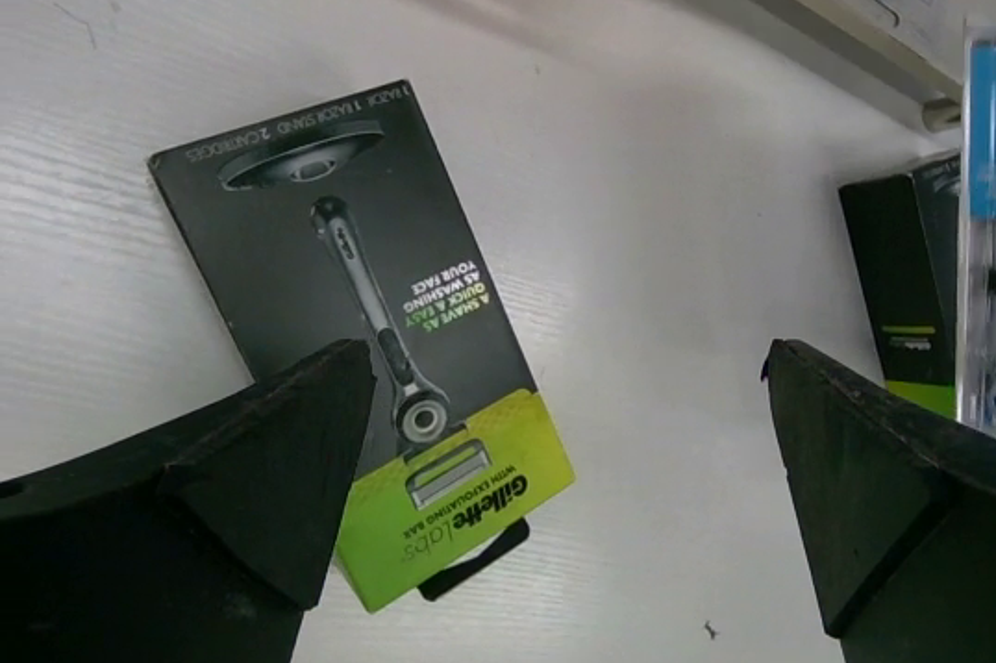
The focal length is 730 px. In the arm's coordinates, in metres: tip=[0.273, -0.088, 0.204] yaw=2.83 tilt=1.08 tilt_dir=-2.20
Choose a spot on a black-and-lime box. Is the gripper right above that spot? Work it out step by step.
Black-and-lime box: at (319, 215)
Spot straight below the gripper: (391, 350)
Offset right in the image ≈ -0.027 m
Offset up in the image ≈ 0.049 m
Image right, in the arm's axes = (cos(yaw), sin(yaw)) = (cos(2.83), sin(2.83)) = (-0.952, 0.307)
Image up, in the arm's axes = (-sin(yaw), cos(yaw)) = (-0.307, -0.952)
Move = offset right × image right + offset up × image up = -0.027 × (-0.952, 0.307) + 0.049 × (-0.307, -0.952) = (0.011, -0.055) m
Goal = tip + move = (0.273, -0.088) + (0.011, -0.055) = (0.284, -0.143) m
Distance to move = √(0.011² + (-0.055)²) = 0.056 m
Lined up (within 0.02 m)? 0.056 ≥ 0.02, so no
